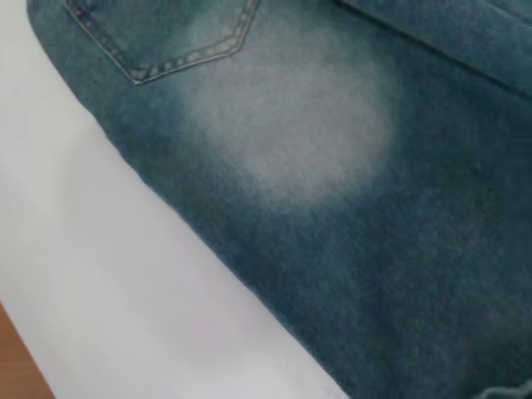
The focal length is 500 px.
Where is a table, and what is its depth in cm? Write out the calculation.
Pixel: (100, 275)
Edge pixels: (15, 328), (166, 205)
Size in pixels = sqrt((166 - 15)**2 + (328 - 205)**2) = 195 px
Real size ~ 9.9 cm
Distance = focal length * real size / size in pixels = 500 * 9.9 / 195 = 25.4 cm
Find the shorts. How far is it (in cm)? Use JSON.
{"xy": [332, 166], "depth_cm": 20.8}
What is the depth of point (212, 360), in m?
0.20
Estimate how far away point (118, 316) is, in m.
0.23
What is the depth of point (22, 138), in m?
0.30
